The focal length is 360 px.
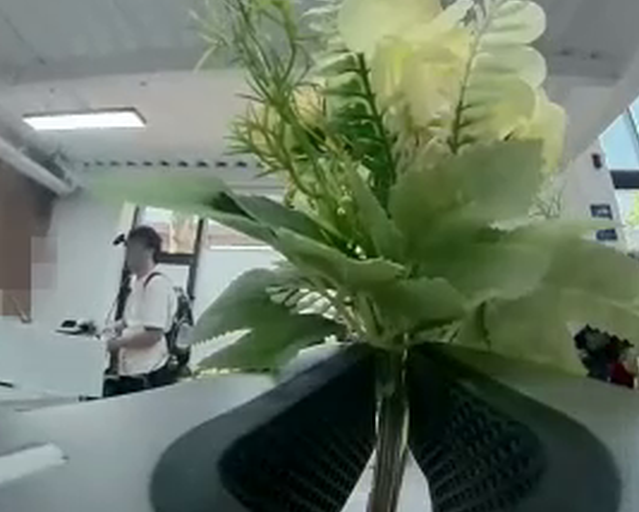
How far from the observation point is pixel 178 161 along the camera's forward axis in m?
4.036

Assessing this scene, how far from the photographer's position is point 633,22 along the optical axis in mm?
1434

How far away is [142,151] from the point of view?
3.860 meters

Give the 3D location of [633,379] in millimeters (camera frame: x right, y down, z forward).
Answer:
(2548, 1217, 2415)

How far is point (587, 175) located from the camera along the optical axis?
351.7 cm

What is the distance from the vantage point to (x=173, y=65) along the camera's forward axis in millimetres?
2183

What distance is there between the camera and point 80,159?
13.650 feet

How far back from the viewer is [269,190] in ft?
13.155

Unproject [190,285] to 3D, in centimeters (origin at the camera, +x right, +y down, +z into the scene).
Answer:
(-147.8, 36.8, 425.9)

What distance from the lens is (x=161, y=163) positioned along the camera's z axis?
4136 millimetres

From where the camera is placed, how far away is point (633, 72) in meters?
1.620

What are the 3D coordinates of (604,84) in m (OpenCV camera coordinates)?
(1.958, -1.109, 1.816)
